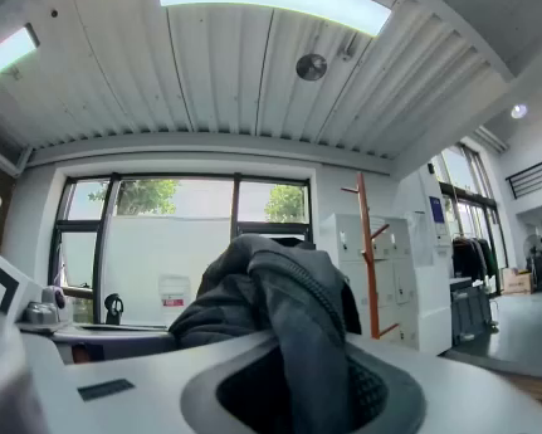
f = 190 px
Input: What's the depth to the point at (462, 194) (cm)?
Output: Around 317.9 centimeters.
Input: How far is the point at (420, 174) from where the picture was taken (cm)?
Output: Close to 264.9 centimeters.
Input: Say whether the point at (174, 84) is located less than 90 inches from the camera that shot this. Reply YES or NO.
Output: YES.
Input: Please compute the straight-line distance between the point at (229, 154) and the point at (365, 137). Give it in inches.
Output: Estimated: 65.7 inches.
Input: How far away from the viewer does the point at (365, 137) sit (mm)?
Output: Around 2119 millimeters.
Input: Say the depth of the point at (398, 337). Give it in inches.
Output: Around 52.8 inches.
